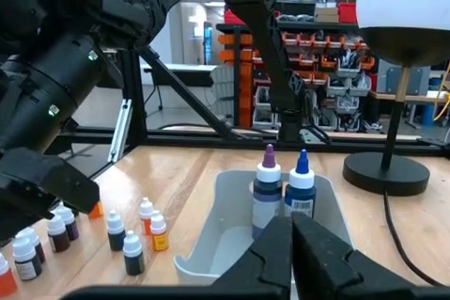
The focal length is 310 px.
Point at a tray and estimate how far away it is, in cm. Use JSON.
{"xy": [225, 240], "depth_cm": 37.4}
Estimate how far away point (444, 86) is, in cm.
215.9
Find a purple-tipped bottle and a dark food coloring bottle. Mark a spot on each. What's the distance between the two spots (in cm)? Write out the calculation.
Purple-tipped bottle: at (266, 182), depth ~ 34.1 cm
Dark food coloring bottle: at (132, 245), depth ~ 31.2 cm
Gap across the image ~ 15.1 cm
Depth gap = 34.1 - 31.2 = 2.9 cm
Straight-line distance = sqrt(gap across the image**2 + depth gap**2) = sqrt(15.1**2 + 2.9**2) = 15.4 cm
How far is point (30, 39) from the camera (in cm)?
22.2
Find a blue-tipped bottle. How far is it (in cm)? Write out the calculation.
Position in the image: (300, 196)
Opposite edges: (289, 182), (313, 183)
Span in pixels = sqrt((313 - 289)**2 + (183 - 182)**2) = 24 px
Actual span ~ 2.6 cm
Depth = focal length * actual span / span in pixels = 310 * 2.6 / 24 = 33.6 cm
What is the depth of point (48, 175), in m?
0.182
